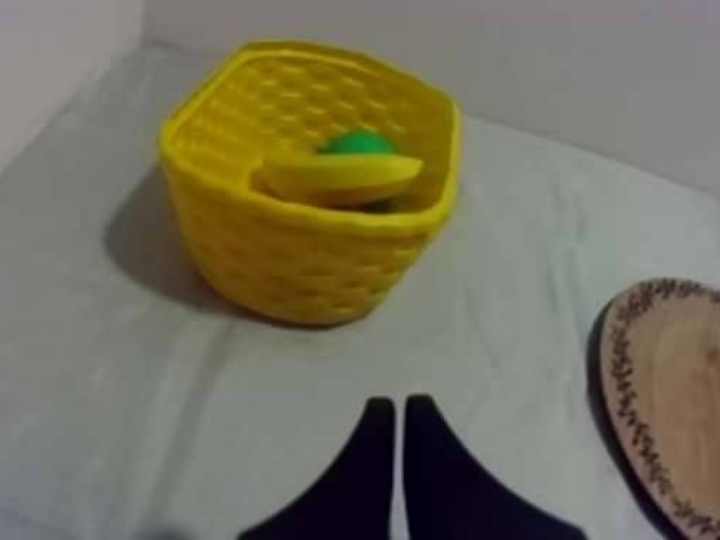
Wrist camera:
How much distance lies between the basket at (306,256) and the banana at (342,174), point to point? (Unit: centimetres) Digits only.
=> 8.9
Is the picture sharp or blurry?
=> Somewhat blurry
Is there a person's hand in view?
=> No, none is visible.
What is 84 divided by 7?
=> It is 12.
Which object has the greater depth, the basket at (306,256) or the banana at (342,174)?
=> banana
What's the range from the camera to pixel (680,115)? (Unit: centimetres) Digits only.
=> 62.2
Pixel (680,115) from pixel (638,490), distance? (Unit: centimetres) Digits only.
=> 51.4
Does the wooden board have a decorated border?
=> Yes, a dark pattern runs along its edge.
